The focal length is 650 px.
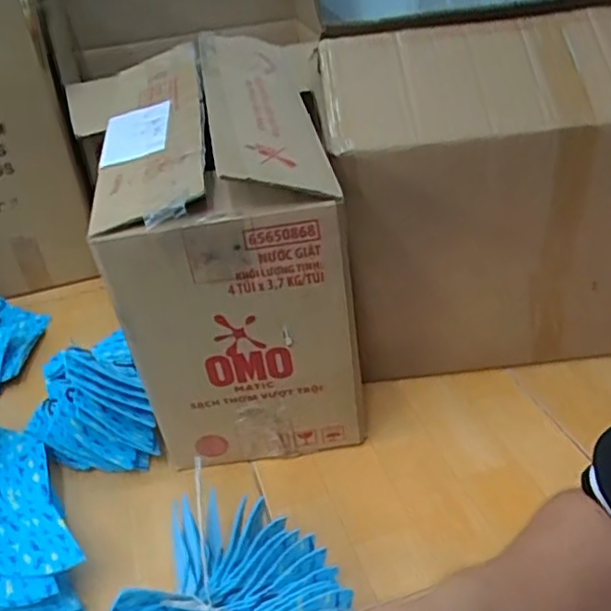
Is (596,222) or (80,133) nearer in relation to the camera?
(596,222)

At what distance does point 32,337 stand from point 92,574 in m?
0.522

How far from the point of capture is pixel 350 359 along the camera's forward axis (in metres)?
0.763

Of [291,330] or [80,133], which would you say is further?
[80,133]

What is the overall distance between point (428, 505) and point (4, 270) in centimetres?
92.6

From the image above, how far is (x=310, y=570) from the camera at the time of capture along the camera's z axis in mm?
629

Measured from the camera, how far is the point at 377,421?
2.880ft

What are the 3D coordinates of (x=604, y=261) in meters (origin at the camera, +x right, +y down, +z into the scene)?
(0.386, -0.056, 0.841)

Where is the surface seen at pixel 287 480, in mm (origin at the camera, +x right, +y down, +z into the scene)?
(-23, 224, 834)

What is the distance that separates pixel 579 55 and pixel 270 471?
0.650m

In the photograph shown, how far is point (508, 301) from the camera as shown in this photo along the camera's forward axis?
0.857m

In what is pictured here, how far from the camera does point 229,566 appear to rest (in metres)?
0.618

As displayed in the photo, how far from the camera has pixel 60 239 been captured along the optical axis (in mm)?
1193

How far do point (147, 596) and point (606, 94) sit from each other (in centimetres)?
73.1

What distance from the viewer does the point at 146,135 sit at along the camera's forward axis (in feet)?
2.596

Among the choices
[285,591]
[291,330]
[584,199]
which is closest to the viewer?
[285,591]

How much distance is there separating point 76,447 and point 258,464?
24.0 cm

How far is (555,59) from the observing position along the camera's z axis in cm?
80.6

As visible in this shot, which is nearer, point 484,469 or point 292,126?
point 292,126

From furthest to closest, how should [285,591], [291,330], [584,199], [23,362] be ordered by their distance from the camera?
[23,362], [584,199], [291,330], [285,591]

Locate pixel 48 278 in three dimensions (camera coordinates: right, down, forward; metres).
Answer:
(-0.504, -0.053, 1.275)

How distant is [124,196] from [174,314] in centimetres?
13.3

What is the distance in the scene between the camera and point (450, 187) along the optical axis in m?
0.745
